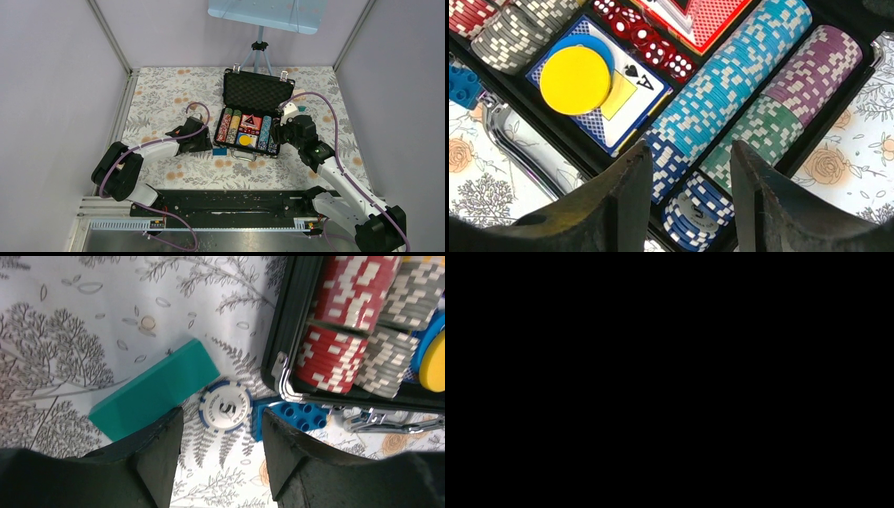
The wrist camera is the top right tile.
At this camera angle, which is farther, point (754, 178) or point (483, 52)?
point (483, 52)

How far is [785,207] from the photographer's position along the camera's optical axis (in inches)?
3.24

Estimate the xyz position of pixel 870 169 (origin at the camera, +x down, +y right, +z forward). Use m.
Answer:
(0.033, 0.151, 0.286)

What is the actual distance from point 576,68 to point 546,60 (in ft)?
0.09

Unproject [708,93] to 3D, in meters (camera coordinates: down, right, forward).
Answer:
(-0.022, 0.025, 0.257)

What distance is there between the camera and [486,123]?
0.30m

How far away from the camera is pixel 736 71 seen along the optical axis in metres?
0.26

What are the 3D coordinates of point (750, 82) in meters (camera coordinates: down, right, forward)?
(-0.030, 0.054, 0.262)

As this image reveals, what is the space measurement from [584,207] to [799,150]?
0.20m

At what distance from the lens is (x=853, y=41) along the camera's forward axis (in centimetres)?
25.2

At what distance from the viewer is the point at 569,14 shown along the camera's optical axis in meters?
0.29

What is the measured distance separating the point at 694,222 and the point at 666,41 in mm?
131

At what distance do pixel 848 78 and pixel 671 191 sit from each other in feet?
0.48

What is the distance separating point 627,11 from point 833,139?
18.7 centimetres

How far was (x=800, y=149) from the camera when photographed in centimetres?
25.8

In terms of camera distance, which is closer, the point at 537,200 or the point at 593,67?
the point at 593,67

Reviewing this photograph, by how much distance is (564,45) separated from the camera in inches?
11.27

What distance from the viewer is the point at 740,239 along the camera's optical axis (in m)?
0.12

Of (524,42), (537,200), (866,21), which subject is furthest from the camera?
(537,200)

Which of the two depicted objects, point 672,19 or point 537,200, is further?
point 537,200

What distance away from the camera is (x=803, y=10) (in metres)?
0.26

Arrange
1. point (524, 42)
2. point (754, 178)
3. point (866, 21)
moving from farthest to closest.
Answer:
1. point (524, 42)
2. point (866, 21)
3. point (754, 178)

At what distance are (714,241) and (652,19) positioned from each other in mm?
169
